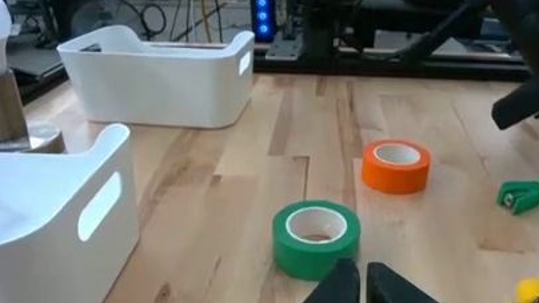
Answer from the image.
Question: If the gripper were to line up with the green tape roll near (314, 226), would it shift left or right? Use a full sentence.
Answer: To reach the green tape roll near (314, 226), the hand has to go left.

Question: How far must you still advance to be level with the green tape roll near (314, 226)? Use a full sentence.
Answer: The remaining forward travel before the fingers are even with the green tape roll near (314, 226) is 0.199 m.

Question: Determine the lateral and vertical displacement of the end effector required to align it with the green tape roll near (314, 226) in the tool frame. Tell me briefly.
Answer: It's 0.017 m left and 0.069 m down.

